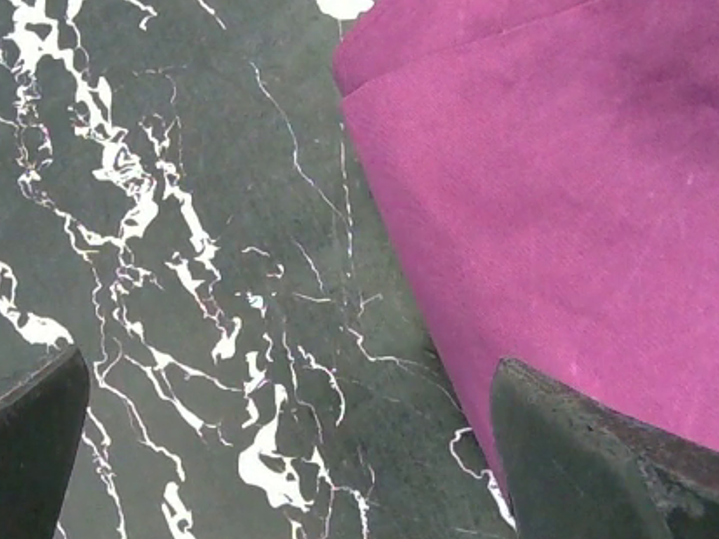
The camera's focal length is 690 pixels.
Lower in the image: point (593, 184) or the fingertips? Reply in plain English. The fingertips are lower in the image.
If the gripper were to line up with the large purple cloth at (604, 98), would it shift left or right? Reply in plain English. Relative to the gripper, the large purple cloth at (604, 98) is on the right.
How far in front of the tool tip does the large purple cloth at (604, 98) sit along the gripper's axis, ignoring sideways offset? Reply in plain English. Along the tool axis, the large purple cloth at (604, 98) sits beyond the tool tip by 10.7 cm.
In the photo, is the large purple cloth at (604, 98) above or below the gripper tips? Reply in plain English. In the photo, the large purple cloth at (604, 98) is above the gripper tips.
